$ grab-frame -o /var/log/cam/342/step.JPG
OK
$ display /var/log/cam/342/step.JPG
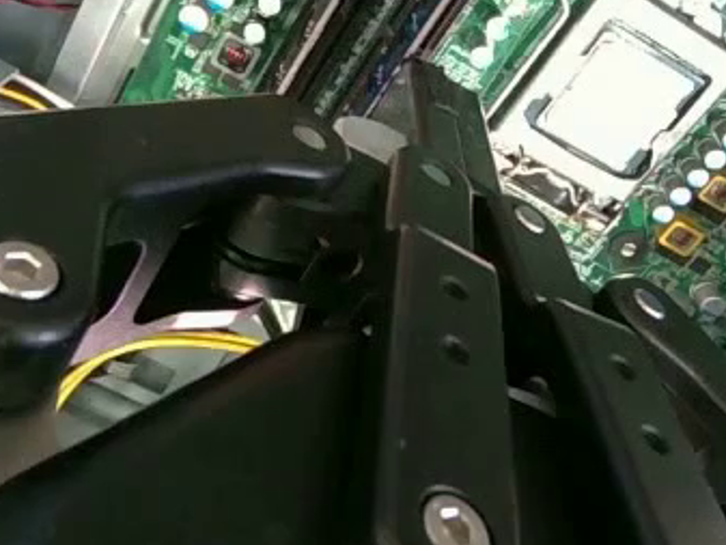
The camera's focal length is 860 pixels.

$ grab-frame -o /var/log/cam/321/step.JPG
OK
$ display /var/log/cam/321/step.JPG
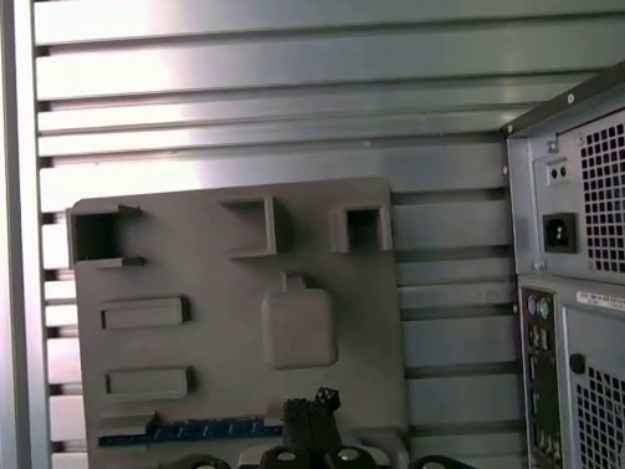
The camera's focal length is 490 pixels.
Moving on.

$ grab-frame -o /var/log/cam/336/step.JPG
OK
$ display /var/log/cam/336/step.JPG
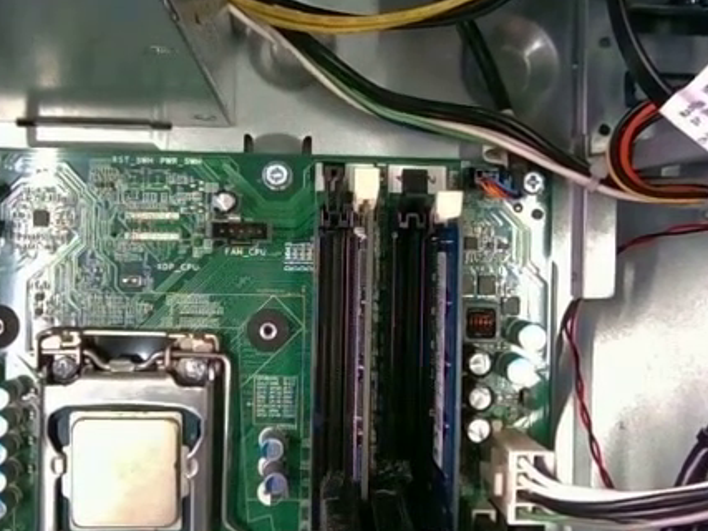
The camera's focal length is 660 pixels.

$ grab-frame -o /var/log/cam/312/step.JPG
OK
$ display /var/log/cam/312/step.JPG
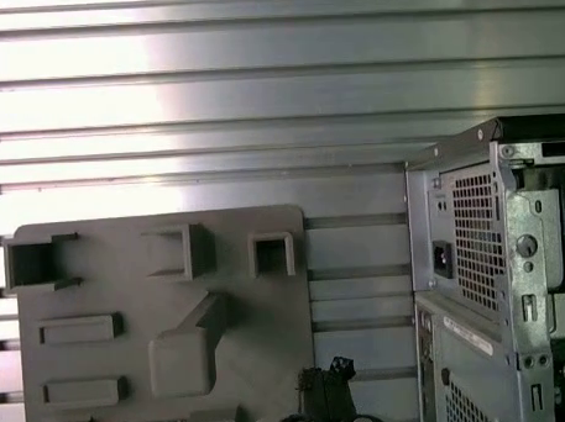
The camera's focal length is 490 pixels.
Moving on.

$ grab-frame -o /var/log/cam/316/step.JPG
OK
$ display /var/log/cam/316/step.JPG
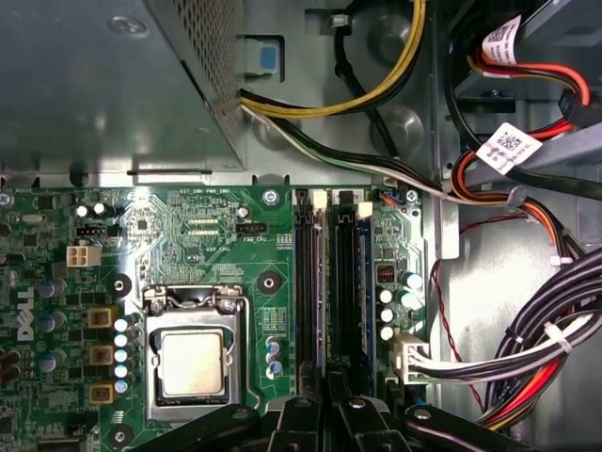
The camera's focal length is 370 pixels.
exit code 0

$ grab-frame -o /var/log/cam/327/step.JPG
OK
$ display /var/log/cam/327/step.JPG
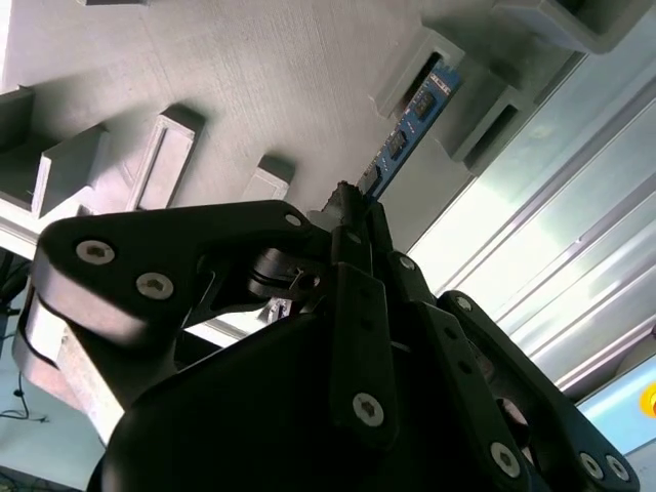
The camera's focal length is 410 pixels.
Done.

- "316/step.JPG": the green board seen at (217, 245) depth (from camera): 7 inches.
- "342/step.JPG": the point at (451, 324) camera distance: 4 inches.
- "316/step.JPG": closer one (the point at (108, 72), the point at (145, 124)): The point at (108, 72).
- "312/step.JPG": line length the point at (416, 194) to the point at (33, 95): 12 inches.
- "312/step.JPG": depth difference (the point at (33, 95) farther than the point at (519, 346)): 7 inches.
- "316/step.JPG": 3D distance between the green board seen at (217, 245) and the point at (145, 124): 3 inches.
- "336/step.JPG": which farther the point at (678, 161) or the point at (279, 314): The point at (279, 314).
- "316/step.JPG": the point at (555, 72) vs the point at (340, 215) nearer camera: The point at (555, 72).
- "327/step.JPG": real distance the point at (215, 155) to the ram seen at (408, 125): 4 inches.
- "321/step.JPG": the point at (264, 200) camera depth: 12 inches.
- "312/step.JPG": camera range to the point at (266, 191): 15 inches.
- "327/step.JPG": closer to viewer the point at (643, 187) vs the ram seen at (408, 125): The ram seen at (408, 125).
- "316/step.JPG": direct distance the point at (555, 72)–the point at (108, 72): 5 inches.
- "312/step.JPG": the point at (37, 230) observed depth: 15 inches.
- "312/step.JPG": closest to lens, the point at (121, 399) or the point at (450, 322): The point at (450, 322).
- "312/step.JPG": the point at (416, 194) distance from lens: 14 inches.
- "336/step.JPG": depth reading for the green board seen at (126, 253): 7 inches.
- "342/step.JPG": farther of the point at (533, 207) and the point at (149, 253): The point at (533, 207).
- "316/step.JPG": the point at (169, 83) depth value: 3 inches.
